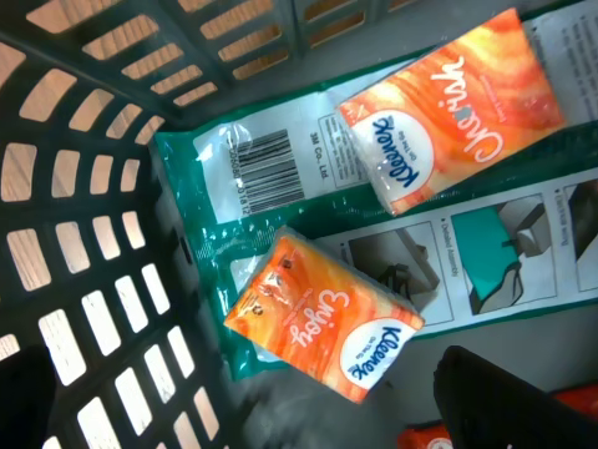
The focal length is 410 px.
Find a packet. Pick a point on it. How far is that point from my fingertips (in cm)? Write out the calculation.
Where the fingertips would meet: pixel (236, 368), depth: about 9.5 cm
Packet: pixel (314, 311), depth: about 17.9 cm
Forward = object depth - fingertip depth = 17.9 - 9.5 = 8.4 cm
Right of the fingertips: about 3.4 cm
Down from the fingertips: about 0.4 cm
Distance = sqrt(forward^2 + right^2 + down^2) = sqrt(8.4^2 + 3.4^2 + 0.4^2) = 9.1 cm
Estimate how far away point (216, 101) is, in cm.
20.0
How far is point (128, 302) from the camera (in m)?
0.184
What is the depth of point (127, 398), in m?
0.164
